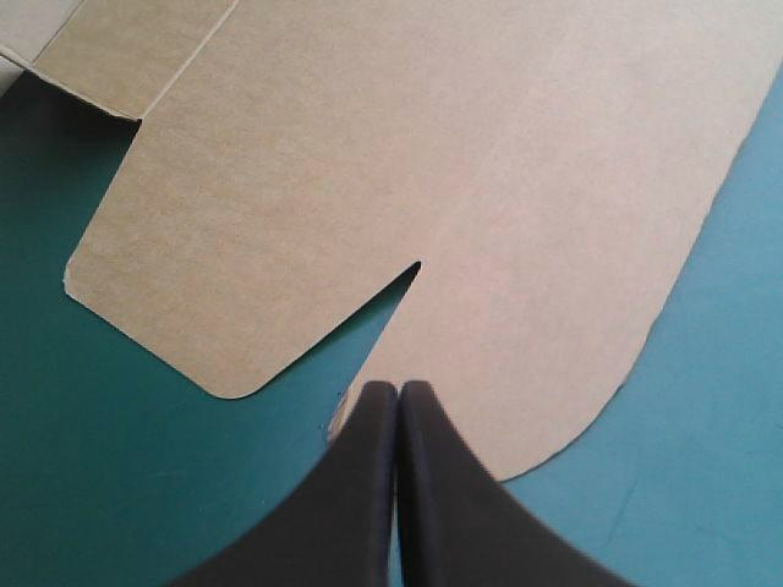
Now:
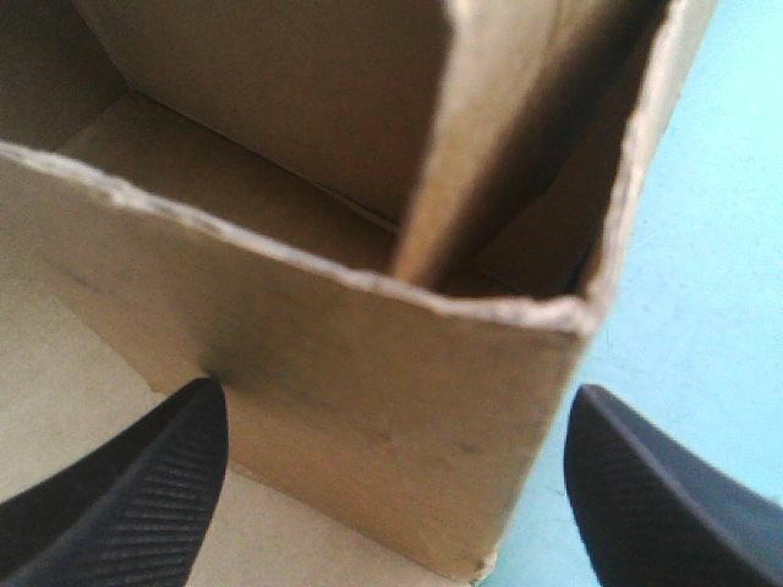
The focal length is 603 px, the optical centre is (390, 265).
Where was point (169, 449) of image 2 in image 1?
on the gripper
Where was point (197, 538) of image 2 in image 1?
on the gripper
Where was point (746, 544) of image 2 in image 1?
on the gripper
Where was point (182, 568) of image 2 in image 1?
on the gripper
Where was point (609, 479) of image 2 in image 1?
on the gripper
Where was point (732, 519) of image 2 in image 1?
on the gripper
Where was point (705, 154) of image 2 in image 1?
out of view
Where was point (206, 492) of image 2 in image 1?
on the gripper
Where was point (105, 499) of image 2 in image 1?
on the gripper
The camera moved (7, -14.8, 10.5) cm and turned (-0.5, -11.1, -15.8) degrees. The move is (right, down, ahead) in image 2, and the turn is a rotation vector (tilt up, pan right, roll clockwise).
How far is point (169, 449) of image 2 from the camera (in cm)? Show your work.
In image 1: it moves with the camera, so can't triangulate
Depth by eye: about 9.4 cm
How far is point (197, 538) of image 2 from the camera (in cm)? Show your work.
In image 1: it moves with the camera, so can't triangulate
Depth by eye: about 10.8 cm
